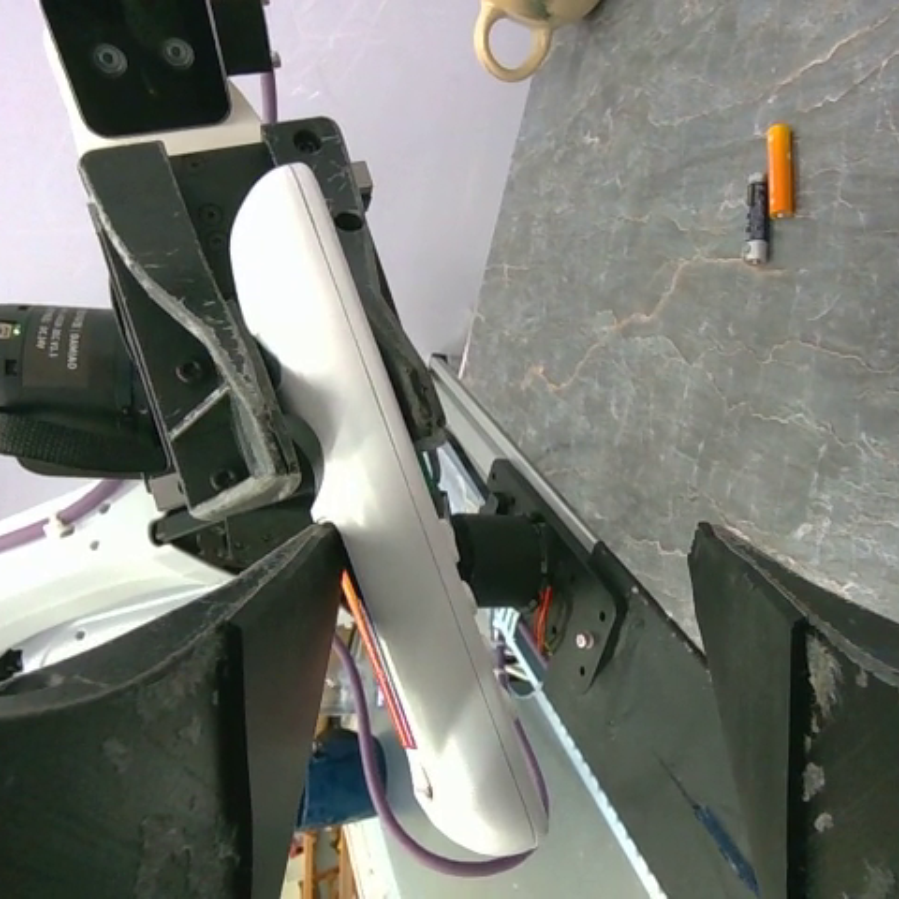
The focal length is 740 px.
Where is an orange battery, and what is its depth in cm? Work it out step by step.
Location: (781, 205)
Opposite edges: (779, 124), (781, 218)
Span in the image = √((781 − 779)² + (218 − 124)²) = 94 px
True span ≈ 4.4 cm
Depth = focal length × true span ÷ span in the image = 740 × 4.4 ÷ 94 = 34.6 cm
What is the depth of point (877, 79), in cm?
29.9
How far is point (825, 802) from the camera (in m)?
0.086
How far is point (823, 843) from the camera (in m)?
0.087
